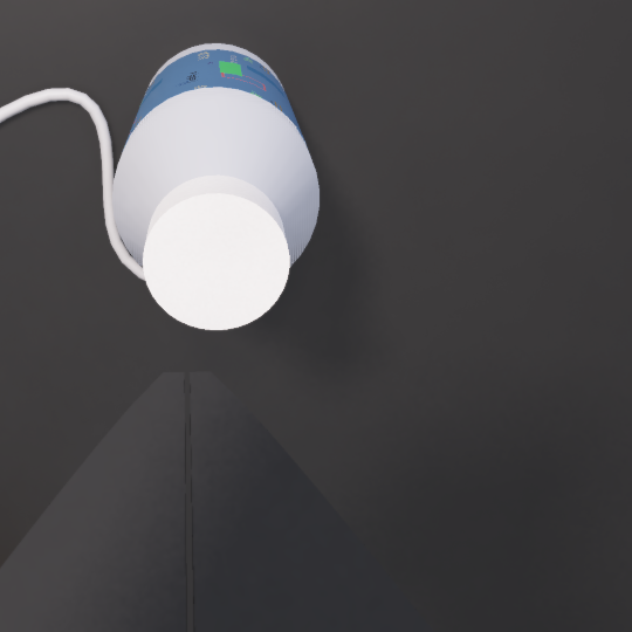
Find the distance between the bottle and the camera. In inches, please. -> 6.8 in.
The spot at pixel <29, 274> within 16 in of the fingers' ends? -> Yes.
Tell me whether the jaws would still fall short of the spot at pixel <42, 317> once pushed 5 in along their axis. -> Yes.
